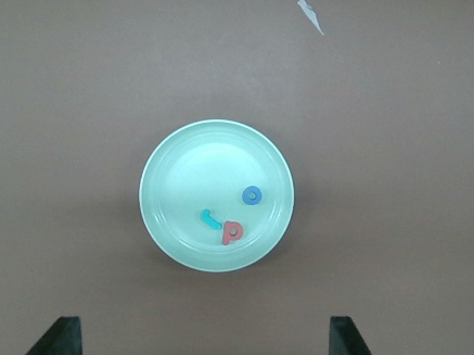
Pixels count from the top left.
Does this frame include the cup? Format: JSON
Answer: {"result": false}
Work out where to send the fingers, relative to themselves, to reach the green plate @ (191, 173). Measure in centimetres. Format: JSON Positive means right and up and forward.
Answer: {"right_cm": -5, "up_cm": 2, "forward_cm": 40}
